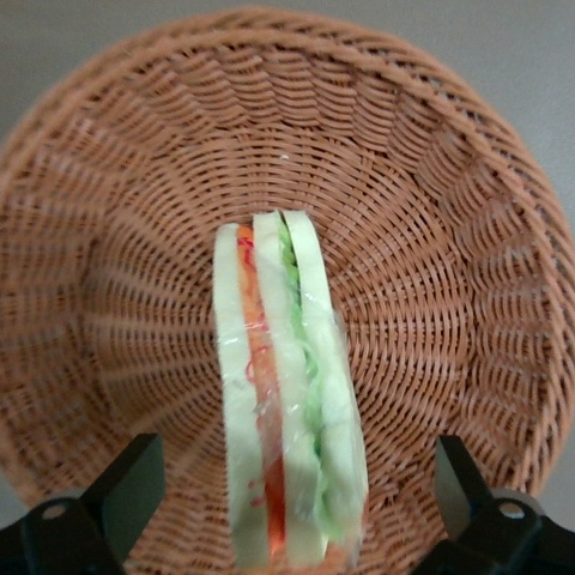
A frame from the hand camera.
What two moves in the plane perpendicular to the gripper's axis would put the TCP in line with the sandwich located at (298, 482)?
It's 0.1in left and 0.9in down.
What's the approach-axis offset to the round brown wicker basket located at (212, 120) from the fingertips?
Approximately 3.6in.
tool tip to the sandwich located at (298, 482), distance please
About 1.0in from the sandwich located at (298, 482).
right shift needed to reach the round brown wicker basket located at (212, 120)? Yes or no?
no
